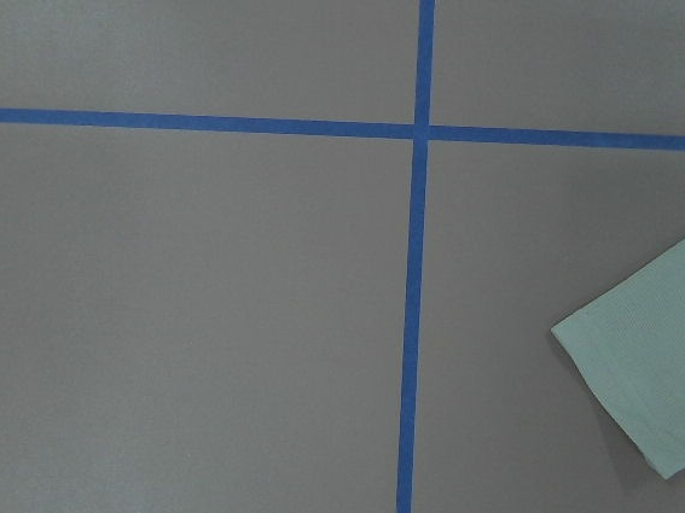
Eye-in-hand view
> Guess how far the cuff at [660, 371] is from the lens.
36.6cm
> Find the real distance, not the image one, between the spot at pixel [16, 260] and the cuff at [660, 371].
44.0cm
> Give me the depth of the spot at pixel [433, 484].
37.1cm
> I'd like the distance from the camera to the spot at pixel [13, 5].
39.3cm
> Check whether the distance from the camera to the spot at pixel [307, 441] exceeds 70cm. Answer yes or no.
no
